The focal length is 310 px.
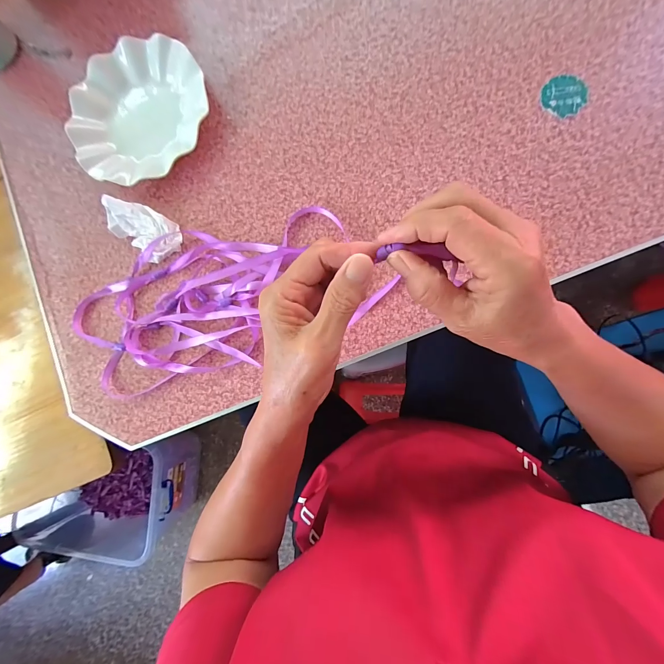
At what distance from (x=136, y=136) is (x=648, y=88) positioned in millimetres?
572

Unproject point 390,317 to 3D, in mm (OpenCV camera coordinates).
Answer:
(64, -16, 340)

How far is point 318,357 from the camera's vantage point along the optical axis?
19.0 centimetres

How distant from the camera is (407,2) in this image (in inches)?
14.15

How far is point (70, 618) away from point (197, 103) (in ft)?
5.606

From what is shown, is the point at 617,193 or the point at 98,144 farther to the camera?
the point at 98,144

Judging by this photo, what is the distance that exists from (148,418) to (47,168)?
0.361 meters

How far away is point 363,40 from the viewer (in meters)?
0.363

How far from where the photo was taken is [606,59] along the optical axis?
12.80 inches

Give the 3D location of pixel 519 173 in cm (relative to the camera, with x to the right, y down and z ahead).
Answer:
(20.0, -16.9, 33.0)

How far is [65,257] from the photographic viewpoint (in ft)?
1.298

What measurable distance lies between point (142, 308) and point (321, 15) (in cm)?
41.6

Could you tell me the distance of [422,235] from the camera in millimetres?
179

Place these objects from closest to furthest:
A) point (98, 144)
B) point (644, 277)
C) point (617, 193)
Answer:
point (617, 193)
point (98, 144)
point (644, 277)

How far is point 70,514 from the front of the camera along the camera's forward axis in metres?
1.127

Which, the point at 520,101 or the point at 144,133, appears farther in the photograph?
the point at 144,133

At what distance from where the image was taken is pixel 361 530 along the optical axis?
25.2 centimetres

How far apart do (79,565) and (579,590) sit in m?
1.591

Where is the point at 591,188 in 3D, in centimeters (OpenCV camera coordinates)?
(26.7, -14.8, 31.8)

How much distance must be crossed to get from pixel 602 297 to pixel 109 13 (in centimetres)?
131.3

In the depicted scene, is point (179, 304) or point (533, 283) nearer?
point (533, 283)

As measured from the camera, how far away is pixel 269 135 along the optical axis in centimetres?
37.3

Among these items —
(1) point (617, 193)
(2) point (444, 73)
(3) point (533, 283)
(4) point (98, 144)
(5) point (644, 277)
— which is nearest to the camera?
(3) point (533, 283)
